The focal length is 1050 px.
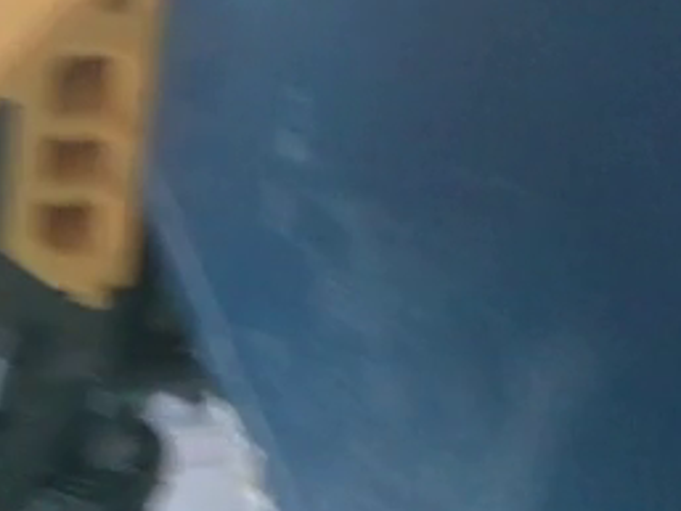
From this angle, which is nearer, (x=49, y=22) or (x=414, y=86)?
(x=414, y=86)

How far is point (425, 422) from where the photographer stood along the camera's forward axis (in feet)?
0.34

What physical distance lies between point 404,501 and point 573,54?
53 mm

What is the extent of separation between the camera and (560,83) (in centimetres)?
7.8

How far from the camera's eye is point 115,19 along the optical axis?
5.80 inches

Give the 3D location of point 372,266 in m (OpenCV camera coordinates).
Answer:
(0.003, 0.001, 0.108)

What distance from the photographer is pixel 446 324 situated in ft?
0.32

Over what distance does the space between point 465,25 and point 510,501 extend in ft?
0.14

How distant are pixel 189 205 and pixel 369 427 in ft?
0.17

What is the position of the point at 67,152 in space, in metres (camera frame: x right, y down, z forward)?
(-0.040, -0.016, 0.158)

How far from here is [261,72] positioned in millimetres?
125

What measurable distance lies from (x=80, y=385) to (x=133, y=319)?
0.01 m

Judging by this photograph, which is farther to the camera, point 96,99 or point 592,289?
point 96,99

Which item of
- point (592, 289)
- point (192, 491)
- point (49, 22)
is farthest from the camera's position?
point (192, 491)

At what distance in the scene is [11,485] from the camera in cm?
21.6

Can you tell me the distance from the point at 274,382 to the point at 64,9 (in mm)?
58

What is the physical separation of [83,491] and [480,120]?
0.528 ft

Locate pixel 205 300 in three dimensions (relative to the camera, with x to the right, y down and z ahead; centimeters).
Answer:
(-1.9, 0.6, 15.2)

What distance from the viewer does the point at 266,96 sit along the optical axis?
124 mm

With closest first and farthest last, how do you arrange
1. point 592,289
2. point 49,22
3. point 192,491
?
point 592,289 < point 49,22 < point 192,491

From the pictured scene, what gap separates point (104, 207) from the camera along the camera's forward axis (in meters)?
0.16

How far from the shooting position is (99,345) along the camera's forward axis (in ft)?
0.58
